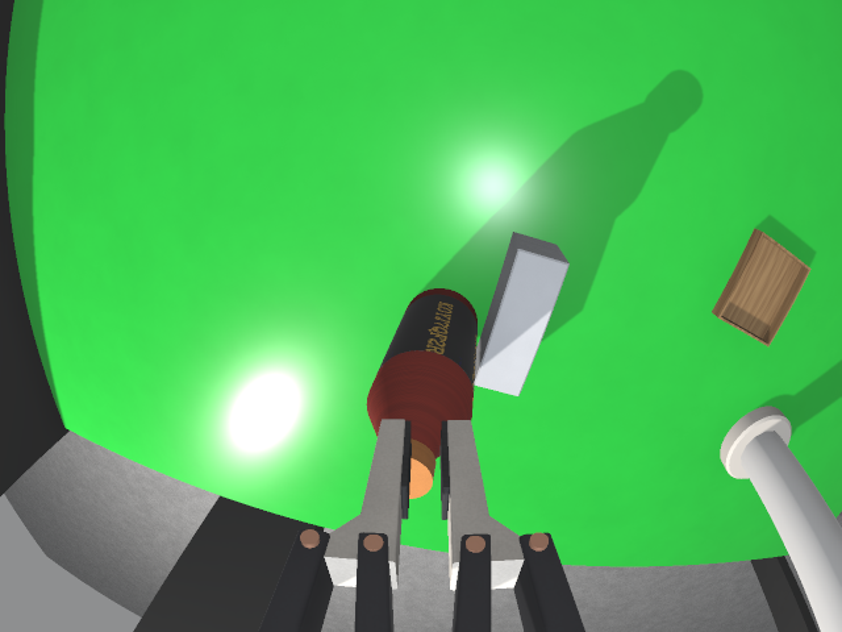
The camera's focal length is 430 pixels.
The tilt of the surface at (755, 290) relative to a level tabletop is 0 deg.
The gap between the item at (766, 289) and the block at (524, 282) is 16 centimetres.
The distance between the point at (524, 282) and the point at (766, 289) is 24 centimetres.
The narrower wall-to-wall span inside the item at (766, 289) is 7 centimetres.
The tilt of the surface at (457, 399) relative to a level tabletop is 63 deg.
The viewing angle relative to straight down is 25 deg.
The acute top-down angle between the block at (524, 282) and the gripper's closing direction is 77 deg.
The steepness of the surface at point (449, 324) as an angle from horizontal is 90 deg.
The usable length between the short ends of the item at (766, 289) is 8 centimetres.
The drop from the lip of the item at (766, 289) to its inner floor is 1 centimetre.
